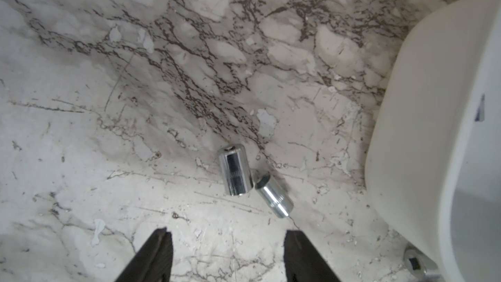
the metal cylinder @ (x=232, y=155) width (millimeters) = 16
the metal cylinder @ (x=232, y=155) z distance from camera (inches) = 5
